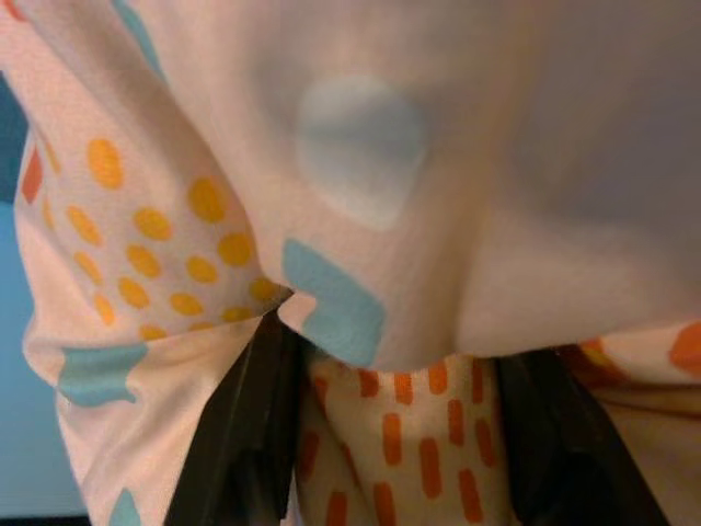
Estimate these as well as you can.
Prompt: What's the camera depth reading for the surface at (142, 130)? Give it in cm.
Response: 6.8 centimetres.

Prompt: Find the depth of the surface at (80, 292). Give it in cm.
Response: 10.1 centimetres.

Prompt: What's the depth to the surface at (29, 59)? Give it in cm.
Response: 7.5 centimetres.

